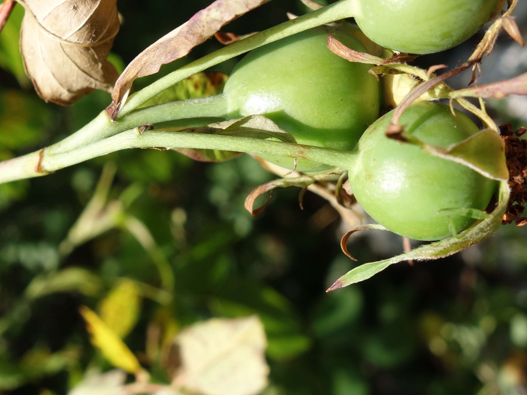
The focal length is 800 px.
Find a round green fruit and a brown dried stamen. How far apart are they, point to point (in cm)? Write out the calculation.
Round green fruit: pixel (307, 91), depth ~ 8.4 cm
Brown dried stamen: pixel (522, 175), depth ~ 8.6 cm
Difference in the image plane ~ 2.5 cm
Depth difference = 8.6 - 8.4 = 0.2 cm
Distance = sqrt(difference in the image plane**2 + depth difference**2) = sqrt(2.5**2 + 0.2**2) = 2.5 cm
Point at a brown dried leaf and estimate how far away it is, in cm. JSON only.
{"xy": [202, 27], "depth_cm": 7.9}
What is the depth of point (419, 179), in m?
0.078
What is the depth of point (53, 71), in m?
0.091
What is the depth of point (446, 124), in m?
0.080
